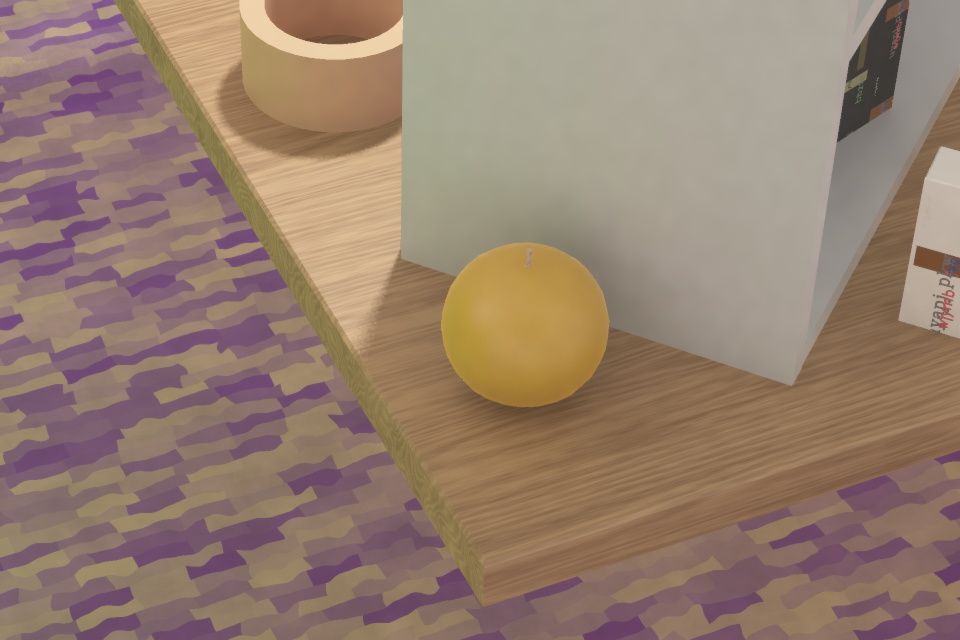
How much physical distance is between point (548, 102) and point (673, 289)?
11.2 centimetres

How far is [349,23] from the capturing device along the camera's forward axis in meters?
1.418

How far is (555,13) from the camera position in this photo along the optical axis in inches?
45.01

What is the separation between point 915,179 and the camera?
134.2 centimetres

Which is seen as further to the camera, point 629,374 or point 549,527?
point 629,374

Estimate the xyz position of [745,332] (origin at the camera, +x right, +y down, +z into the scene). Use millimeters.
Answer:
(127, 6, 1212)

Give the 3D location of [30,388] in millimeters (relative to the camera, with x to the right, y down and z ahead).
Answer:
(-396, 60, 2240)

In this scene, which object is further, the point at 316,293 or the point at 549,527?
the point at 316,293

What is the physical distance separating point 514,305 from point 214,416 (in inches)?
43.14

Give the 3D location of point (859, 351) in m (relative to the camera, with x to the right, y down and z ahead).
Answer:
(0.185, 0.015, 1.240)

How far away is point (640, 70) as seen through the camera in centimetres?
114.2

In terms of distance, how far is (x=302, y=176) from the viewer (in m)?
1.329

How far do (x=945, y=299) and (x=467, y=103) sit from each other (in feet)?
0.830

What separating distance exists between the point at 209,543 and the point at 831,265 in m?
0.956

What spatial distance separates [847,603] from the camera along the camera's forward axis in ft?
6.820

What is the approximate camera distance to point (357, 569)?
6.861 feet

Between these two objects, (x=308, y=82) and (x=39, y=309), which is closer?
(x=308, y=82)

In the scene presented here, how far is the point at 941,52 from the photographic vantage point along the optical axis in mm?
1404

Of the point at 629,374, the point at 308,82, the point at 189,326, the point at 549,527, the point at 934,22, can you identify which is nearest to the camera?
the point at 549,527

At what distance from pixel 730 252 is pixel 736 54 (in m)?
0.111

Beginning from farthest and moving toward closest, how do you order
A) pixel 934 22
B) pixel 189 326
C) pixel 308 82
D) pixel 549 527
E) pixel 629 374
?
pixel 189 326
pixel 934 22
pixel 308 82
pixel 629 374
pixel 549 527

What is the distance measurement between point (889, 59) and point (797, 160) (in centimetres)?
22.2

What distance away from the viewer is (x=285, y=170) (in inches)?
52.46
